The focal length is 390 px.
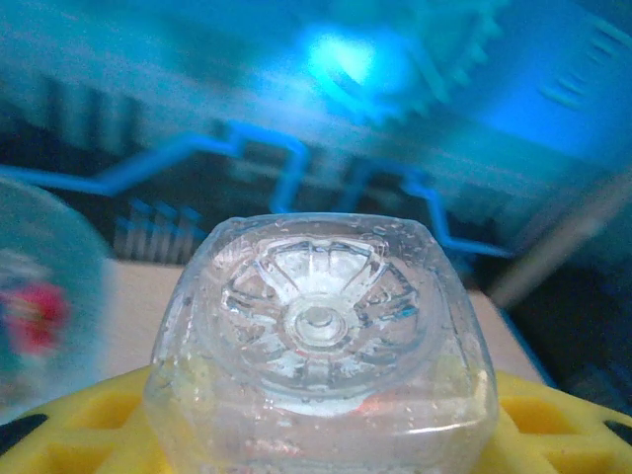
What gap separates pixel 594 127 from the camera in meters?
0.69

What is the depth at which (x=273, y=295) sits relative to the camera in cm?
8.2

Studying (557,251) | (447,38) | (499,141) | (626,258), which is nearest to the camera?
(447,38)

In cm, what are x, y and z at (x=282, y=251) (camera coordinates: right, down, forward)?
(-0.8, 0.4, 9.1)

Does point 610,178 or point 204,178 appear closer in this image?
point 204,178

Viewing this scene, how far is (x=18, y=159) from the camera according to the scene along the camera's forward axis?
1.612ft

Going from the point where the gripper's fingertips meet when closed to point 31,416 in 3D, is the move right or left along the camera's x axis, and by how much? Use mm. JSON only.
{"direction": "left", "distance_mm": 49}

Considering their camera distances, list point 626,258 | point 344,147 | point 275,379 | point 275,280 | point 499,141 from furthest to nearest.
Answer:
1. point 626,258
2. point 499,141
3. point 344,147
4. point 275,280
5. point 275,379

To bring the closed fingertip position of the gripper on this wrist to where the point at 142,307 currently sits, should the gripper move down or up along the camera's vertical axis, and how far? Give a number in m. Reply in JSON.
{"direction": "down", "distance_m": 0.077}

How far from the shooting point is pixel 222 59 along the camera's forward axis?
468 millimetres

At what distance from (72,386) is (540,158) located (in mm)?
780

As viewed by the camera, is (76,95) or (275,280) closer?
(275,280)

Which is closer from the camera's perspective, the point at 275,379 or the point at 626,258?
the point at 275,379

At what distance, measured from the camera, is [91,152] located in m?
0.51

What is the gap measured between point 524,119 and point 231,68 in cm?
48.3

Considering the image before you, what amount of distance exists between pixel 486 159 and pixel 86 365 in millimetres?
665

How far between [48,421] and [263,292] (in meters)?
0.04

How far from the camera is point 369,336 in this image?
7.4 cm

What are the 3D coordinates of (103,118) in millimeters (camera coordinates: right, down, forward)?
(-269, -150, 482)

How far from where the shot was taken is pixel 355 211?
696 mm

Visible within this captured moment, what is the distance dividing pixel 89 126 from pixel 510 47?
58.3 centimetres

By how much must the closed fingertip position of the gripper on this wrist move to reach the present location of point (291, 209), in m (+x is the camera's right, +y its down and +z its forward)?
(-0.042, -0.080, 0.564)

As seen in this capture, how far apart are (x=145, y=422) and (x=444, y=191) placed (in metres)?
0.71

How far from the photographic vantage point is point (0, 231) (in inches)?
13.00

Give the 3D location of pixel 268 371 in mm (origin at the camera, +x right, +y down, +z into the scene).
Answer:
(-8, 23, 66)

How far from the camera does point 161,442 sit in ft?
0.20

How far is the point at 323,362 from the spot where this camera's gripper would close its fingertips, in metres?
0.03
